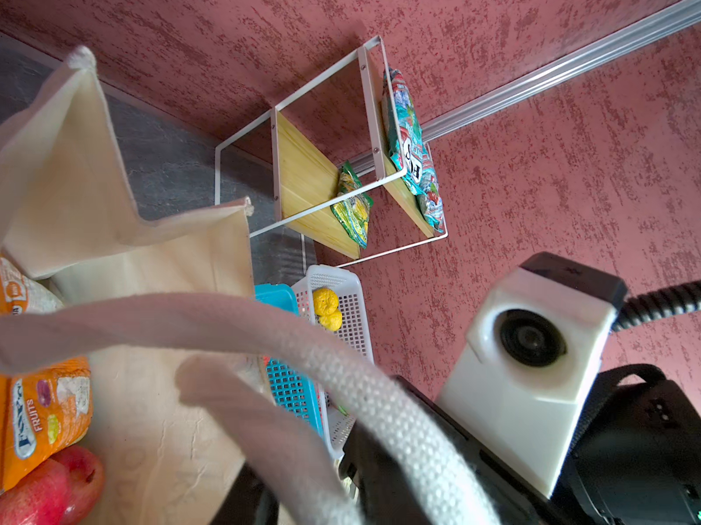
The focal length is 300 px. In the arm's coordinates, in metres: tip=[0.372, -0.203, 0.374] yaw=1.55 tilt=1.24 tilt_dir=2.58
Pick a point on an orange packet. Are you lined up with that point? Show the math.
Orange packet: at (37, 407)
Going straight down, the gripper lands at: (45, 431)
Offset right in the picture: about -0.010 m
Offset up in the picture: about 0.014 m
Picture right, in the arm's axes = (cos(yaw), sin(yaw)) = (cos(1.55), sin(1.55)) = (0.021, 1.000)
Picture up, in the arm's axes = (-sin(yaw), cos(yaw)) = (-1.000, 0.021)
Move = offset right * picture right + offset up * picture up = -0.010 * (0.021, 1.000) + 0.014 * (-1.000, 0.021) = (-0.014, -0.010) m
Target = tip + move = (0.372, -0.203) + (-0.014, -0.010) = (0.358, -0.213) m
Distance to move = sqrt((-0.014)^2 + (-0.010)^2) = 0.017 m
Lined up (within 0.02 m)? 0.017 < 0.02, so yes
